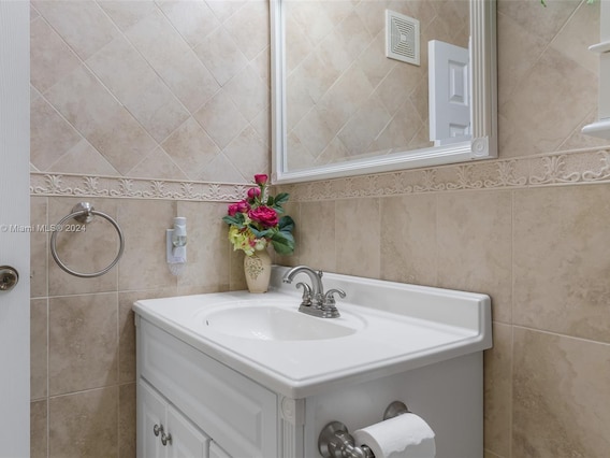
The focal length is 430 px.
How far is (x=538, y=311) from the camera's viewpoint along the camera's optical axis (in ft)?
3.12

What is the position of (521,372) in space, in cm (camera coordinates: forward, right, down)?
(98, 48, 32)

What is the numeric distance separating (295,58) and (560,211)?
3.65 feet

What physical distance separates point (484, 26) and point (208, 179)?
99cm

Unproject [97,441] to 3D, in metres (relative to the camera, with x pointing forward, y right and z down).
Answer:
(1.37, -0.67, 0.68)

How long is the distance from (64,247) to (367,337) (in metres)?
0.95

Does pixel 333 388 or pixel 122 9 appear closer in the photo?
pixel 333 388

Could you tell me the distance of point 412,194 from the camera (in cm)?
121

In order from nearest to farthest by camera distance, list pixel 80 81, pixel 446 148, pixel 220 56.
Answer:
1. pixel 446 148
2. pixel 80 81
3. pixel 220 56

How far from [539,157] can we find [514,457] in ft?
2.18

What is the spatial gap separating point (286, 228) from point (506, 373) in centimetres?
86

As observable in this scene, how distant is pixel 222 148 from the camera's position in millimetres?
1610

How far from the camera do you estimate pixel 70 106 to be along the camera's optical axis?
4.34 ft

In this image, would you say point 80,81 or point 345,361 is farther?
point 80,81

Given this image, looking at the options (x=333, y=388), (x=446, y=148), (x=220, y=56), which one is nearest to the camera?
(x=333, y=388)

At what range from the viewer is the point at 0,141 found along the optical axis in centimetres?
113

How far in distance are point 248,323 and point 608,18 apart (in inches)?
44.7

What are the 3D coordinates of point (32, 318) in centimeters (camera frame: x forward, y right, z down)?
(127, -81, 27)

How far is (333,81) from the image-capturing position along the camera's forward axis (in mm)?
1529

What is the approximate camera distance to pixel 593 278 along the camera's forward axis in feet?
2.86

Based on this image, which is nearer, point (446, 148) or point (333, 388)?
point (333, 388)

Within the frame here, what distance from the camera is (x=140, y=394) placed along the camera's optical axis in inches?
55.1

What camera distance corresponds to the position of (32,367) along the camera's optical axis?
1.26 meters
